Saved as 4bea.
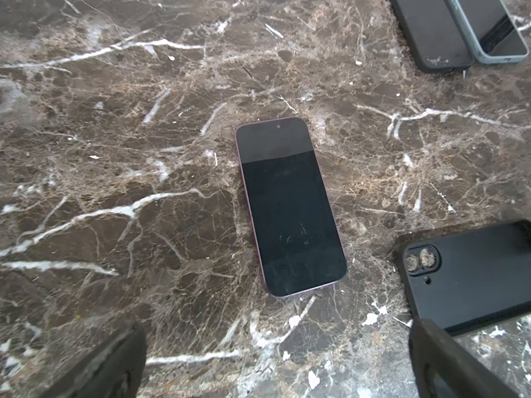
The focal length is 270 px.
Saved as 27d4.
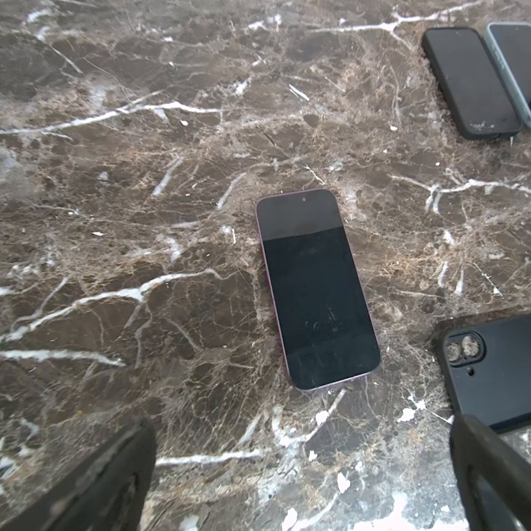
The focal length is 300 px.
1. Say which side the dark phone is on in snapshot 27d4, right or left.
Right
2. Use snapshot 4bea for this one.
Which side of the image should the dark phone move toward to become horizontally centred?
Left
